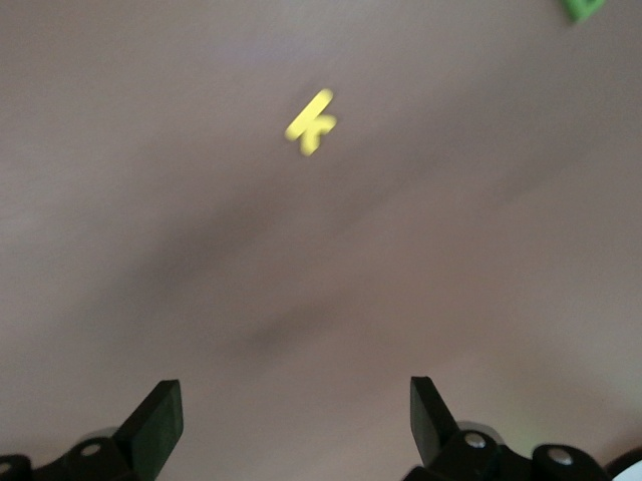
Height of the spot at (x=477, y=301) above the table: 0.000 metres
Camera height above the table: 0.257 metres
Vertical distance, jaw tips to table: 0.125 metres
